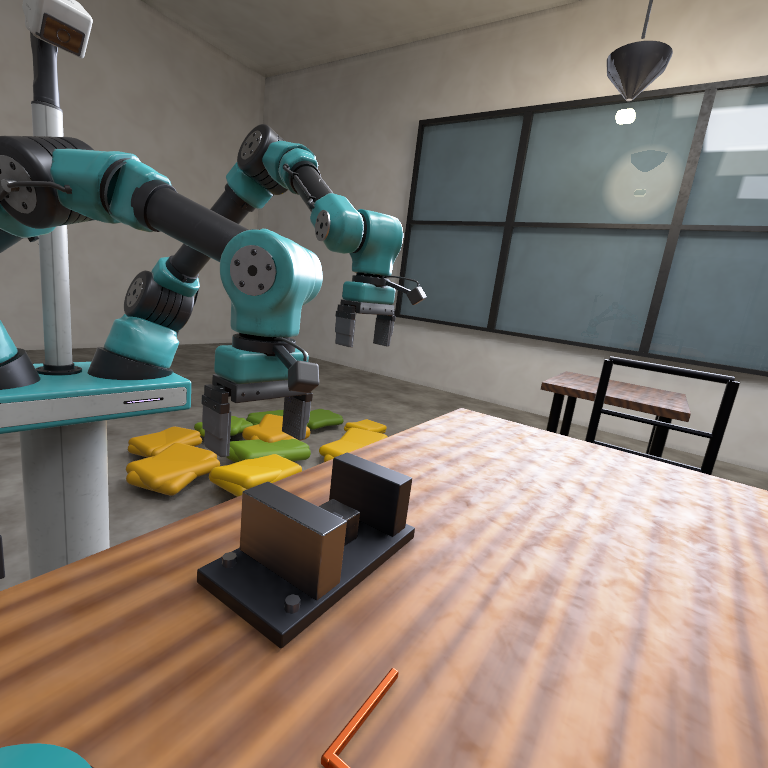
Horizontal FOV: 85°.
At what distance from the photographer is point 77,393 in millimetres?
897

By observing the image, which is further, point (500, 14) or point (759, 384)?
point (500, 14)

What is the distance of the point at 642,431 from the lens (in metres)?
4.069

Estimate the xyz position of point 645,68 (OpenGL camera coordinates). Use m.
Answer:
(1.735, 2.093, -2.771)

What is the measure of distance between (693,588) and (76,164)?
98.4 centimetres

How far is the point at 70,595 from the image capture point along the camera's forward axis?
43.8 centimetres

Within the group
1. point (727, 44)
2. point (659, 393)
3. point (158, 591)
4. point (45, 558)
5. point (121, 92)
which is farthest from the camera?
point (121, 92)

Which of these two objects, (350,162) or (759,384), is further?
(350,162)

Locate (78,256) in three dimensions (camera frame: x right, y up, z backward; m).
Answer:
(-3.530, 1.473, -4.827)

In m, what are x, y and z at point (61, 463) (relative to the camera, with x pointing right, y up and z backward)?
(-0.746, -0.184, -0.967)

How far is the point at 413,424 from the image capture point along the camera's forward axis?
145.48 inches

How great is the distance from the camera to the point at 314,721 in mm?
343

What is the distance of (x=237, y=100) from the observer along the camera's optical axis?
5.989 meters

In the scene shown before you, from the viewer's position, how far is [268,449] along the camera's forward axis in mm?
2415

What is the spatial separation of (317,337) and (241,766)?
611.9cm

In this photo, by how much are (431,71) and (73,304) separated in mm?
4972

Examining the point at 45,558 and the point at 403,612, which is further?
the point at 45,558

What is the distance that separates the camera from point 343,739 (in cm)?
32.4

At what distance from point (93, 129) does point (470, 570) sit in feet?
20.217

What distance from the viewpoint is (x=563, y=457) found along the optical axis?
1047 millimetres

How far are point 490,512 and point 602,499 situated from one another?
0.273 metres

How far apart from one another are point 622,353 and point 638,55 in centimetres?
238.9

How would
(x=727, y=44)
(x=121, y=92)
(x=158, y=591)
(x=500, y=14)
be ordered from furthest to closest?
(x=121, y=92), (x=500, y=14), (x=727, y=44), (x=158, y=591)
